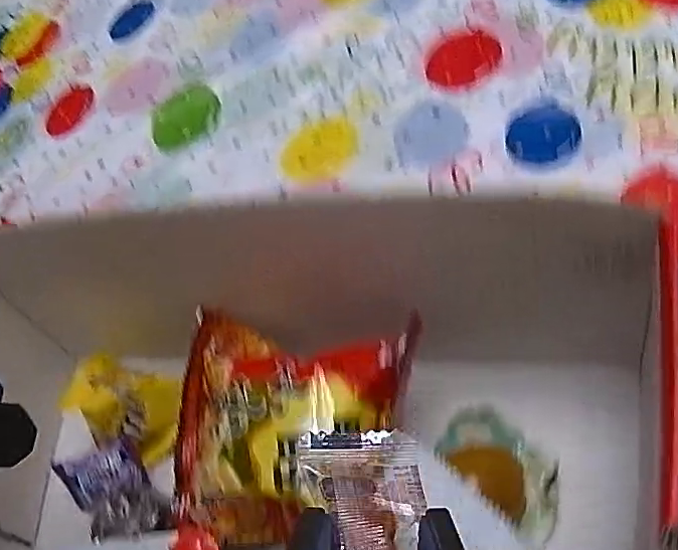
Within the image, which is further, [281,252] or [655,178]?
[655,178]

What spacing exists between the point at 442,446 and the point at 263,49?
0.291m

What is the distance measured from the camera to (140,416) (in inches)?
12.63

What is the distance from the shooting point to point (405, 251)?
0.255 metres

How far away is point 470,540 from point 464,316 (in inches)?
3.85

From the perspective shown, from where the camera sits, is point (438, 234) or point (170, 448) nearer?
point (438, 234)

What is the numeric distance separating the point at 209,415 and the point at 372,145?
181 millimetres

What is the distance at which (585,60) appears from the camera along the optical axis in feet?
1.278

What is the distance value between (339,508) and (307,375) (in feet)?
0.435

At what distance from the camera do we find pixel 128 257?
0.286m

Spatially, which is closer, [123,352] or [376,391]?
[376,391]

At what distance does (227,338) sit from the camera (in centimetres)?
30.5

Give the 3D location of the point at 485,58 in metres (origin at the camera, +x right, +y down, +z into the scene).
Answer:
(0.081, -0.123, 0.408)

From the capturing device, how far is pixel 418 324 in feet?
0.878

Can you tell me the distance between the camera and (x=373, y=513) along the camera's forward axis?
12.9cm

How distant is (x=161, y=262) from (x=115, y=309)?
1.97 inches

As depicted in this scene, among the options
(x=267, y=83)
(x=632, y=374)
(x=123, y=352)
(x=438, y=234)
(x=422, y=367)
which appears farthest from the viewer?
(x=267, y=83)

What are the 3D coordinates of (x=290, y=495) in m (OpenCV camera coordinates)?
(-0.017, 0.073, 0.245)

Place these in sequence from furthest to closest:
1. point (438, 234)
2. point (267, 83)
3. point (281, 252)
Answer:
point (267, 83) > point (281, 252) > point (438, 234)

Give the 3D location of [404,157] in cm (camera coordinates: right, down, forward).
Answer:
(3.4, -6.1, 38.6)

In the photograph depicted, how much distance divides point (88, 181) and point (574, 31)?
0.303 meters

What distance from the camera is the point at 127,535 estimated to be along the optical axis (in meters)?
0.281

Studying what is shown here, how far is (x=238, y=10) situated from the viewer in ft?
1.627
